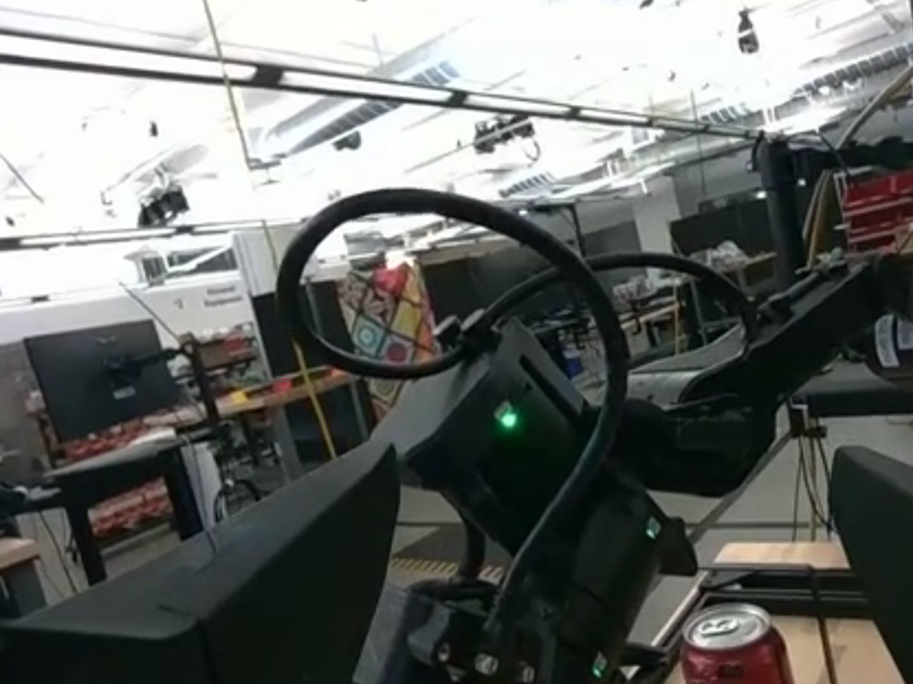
how much distance between gripper fingers and the red can
(a) 36.4cm (b) 16.9cm
Answer:
a
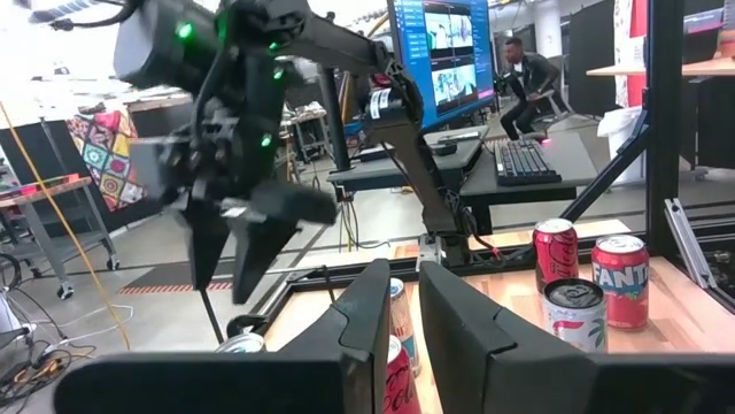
how much distance between gripper fingers and the blue-tabbed can
(a) 40.4cm (b) 66.1cm
Answer:
a
